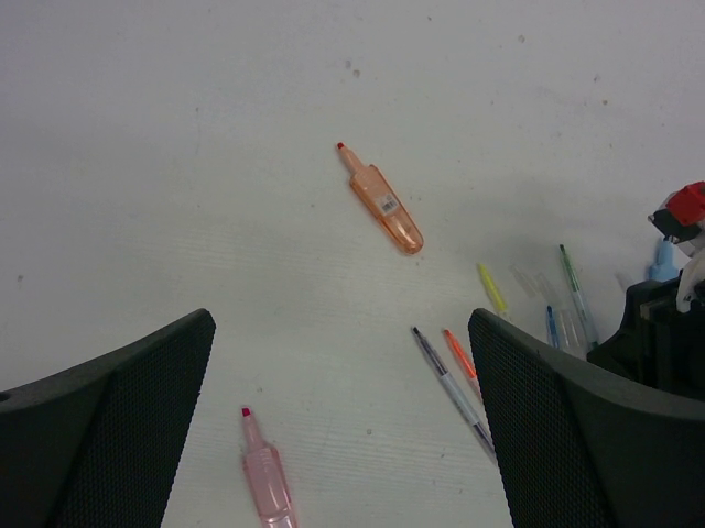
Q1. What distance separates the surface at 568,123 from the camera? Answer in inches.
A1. 16.7

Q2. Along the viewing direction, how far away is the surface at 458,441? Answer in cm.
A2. 35.4

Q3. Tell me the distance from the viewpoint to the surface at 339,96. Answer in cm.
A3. 37.8

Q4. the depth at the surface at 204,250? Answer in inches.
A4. 13.2

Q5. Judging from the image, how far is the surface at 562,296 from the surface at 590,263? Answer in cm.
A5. 4.6

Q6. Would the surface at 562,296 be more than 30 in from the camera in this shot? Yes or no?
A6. No

